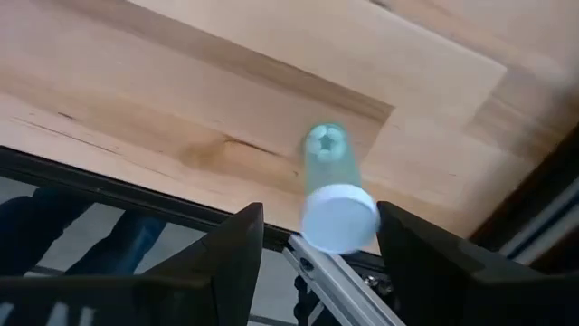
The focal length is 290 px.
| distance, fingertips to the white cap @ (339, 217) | 1.4 centimeters |
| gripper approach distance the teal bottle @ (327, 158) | 2.4 centimeters |
